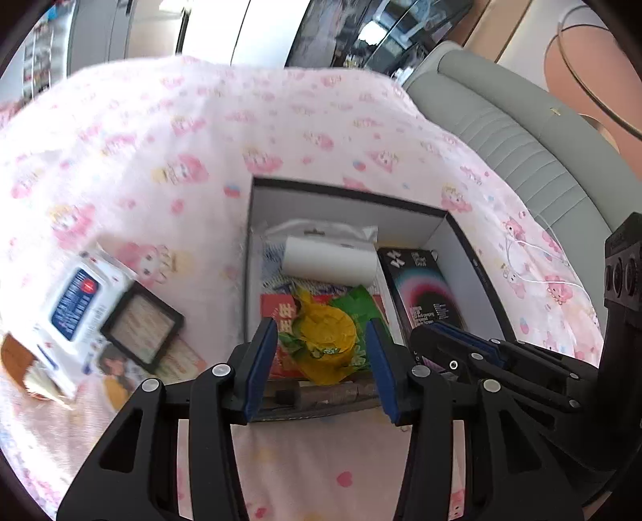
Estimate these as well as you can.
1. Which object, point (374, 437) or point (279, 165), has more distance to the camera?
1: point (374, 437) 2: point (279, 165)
2
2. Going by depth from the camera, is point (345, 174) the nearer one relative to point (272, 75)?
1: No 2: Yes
2
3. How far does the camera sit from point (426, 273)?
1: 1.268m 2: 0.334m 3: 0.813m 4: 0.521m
2
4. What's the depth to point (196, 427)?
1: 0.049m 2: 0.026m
1
